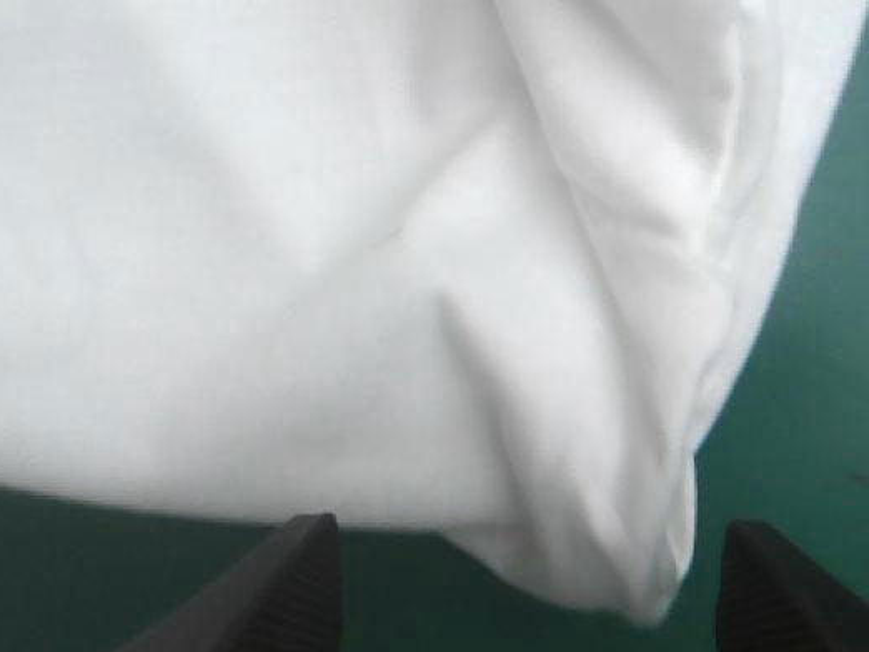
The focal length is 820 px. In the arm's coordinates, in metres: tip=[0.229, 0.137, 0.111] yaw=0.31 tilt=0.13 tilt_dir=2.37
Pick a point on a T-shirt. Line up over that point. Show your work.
T-shirt: pixel (640, 566)
Where the gripper would land: (536, 514)
Offset right in the picture ≈ 0.019 m
Offset up in the picture ≈ -0.009 m
Picture right, in the arm's axes = (cos(yaw), sin(yaw)) = (cos(0.31), sin(0.31)) = (0.952, 0.305)
Picture up, in the arm's axes = (-sin(yaw), cos(yaw)) = (-0.305, 0.952)
Move = offset right × picture right + offset up × picture up = 0.019 × (0.952, 0.305) + (-0.009) × (-0.305, 0.952) = (0.021, -0.003) m
Goal = tip + move = (0.229, 0.137) + (0.021, -0.003) = (0.250, 0.134) m
Distance to move = √(0.021² + (-0.003)²) = 0.021 m
Lined up already (within 0.02 m)? 0.021 ≥ 0.02, so no
